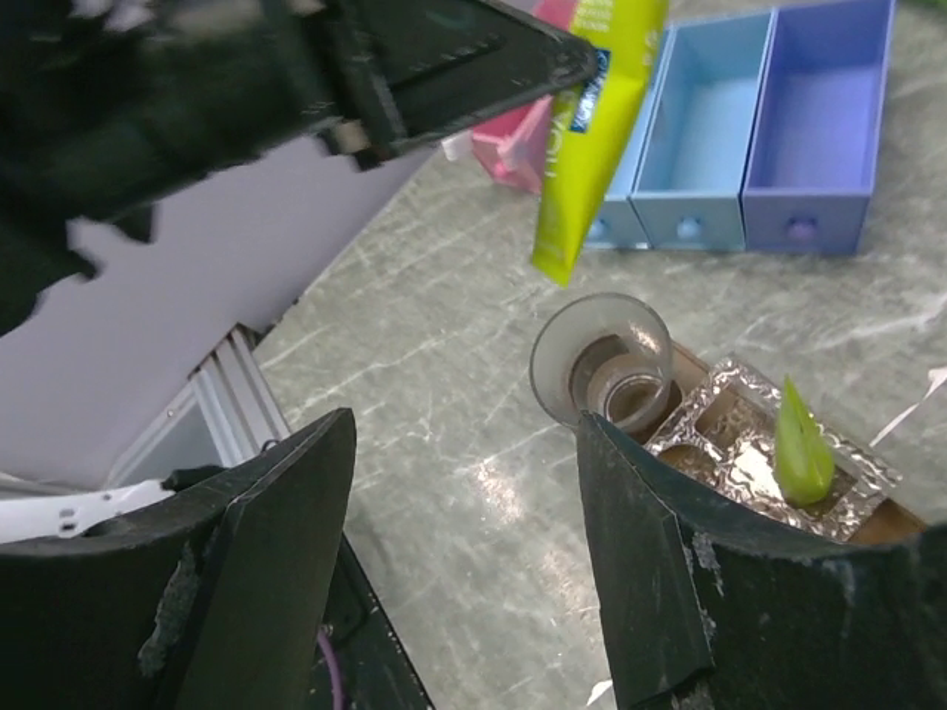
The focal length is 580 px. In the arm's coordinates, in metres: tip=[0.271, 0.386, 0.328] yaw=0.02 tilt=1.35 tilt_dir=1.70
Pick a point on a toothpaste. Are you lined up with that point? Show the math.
Toothpaste: at (594, 114)
Spot straight below the gripper: (694, 553)
Gap right in the image ≈ 0.034 m (measured in the arm's xy plane; from this camera angle, the point appears left of the landing spot)
Gap up in the image ≈ 0.125 m
Image right, in the arm's axes = (cos(yaw), sin(yaw)) = (cos(0.02), sin(0.02)) = (1.000, 0.020)
Image up, in the arm's axes = (-sin(yaw), cos(yaw)) = (-0.020, 1.000)
Move = gap right × image right + gap up × image up = 0.034 × (1.000, 0.020) + 0.125 × (-0.020, 1.000) = (0.032, 0.126) m
Goal = tip + move = (0.271, 0.386) + (0.032, 0.126) = (0.303, 0.512) m
Length of the move = √(0.032² + 0.126²) = 0.130 m
Lined up (within 0.02 m)? 0.130 ≥ 0.02, so no
